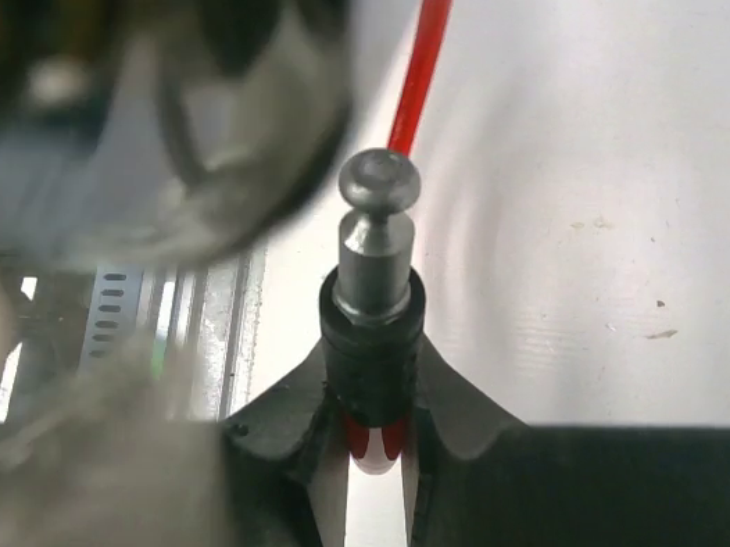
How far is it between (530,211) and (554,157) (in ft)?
0.12

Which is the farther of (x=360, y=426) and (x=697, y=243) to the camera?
(x=697, y=243)

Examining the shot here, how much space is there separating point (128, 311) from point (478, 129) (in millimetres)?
260

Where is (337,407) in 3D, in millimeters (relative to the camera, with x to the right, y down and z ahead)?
(-5, 24, 95)

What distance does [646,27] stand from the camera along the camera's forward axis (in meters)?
0.31

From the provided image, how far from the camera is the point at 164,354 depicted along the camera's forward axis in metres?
0.36

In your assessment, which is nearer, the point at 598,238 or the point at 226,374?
the point at 598,238

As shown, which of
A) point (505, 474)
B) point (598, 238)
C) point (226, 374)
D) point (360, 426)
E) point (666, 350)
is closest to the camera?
point (505, 474)

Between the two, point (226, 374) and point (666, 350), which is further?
point (226, 374)

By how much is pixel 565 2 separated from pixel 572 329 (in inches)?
8.03

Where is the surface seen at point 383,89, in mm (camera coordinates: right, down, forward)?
(12, -120, 350)

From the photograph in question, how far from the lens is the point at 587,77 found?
316 mm

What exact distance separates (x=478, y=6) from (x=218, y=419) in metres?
0.31

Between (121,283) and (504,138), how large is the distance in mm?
272

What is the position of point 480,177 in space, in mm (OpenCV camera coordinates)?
(70, -58, 321)

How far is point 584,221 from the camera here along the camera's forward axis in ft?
0.99

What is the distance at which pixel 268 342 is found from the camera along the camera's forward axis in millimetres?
337

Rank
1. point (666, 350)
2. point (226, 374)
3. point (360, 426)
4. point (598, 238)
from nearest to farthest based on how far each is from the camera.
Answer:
point (360, 426)
point (666, 350)
point (598, 238)
point (226, 374)

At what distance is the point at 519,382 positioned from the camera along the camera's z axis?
0.962 ft

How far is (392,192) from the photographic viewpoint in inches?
2.84

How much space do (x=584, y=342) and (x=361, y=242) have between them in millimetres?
247

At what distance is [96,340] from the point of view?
1.221 feet

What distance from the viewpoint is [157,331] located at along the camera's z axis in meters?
0.36
